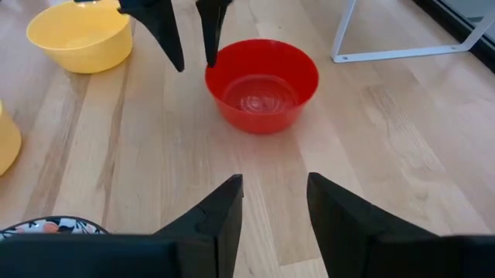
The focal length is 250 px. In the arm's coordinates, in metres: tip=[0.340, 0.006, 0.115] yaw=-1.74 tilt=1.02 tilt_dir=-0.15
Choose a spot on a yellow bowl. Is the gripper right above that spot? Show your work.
Yellow bowl: at (81, 34)
Spot straight below the gripper: (265, 252)
Error right in the picture ≈ -0.257 m
Error up in the picture ≈ 0.290 m
Picture right, in the arm's axes = (cos(yaw), sin(yaw)) = (cos(-1.74), sin(-1.74)) = (-0.168, -0.986)
Picture up, in the arm's axes = (-sin(yaw), cos(yaw)) = (0.986, -0.168)
Move = error right * picture right + error up * picture up = -0.257 * (-0.168, -0.986) + 0.290 * (0.986, -0.168) = (0.329, 0.205) m
Goal = tip + move = (0.340, 0.006) + (0.329, 0.205) = (0.669, 0.211) m
Distance to move = sqrt(0.329^2 + 0.205^2) = 0.388 m
Lined up (within 0.02 m)? 0.388 >= 0.02, so no
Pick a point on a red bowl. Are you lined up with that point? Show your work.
Red bowl: at (261, 78)
Spot straight below the gripper: (265, 252)
Error right in the picture ≈ 0.002 m
Error up in the picture ≈ 0.201 m
Picture right, in the arm's axes = (cos(yaw), sin(yaw)) = (cos(-1.74), sin(-1.74)) = (-0.168, -0.986)
Picture up, in the arm's axes = (-sin(yaw), cos(yaw)) = (0.986, -0.168)
Move = error right * picture right + error up * picture up = 0.002 * (-0.168, -0.986) + 0.201 * (0.986, -0.168) = (0.198, -0.036) m
Goal = tip + move = (0.340, 0.006) + (0.198, -0.036) = (0.538, -0.030) m
Distance to move = sqrt(0.198^2 + (-0.036)^2) = 0.201 m
Lined up (within 0.02 m)? 0.201 >= 0.02, so no
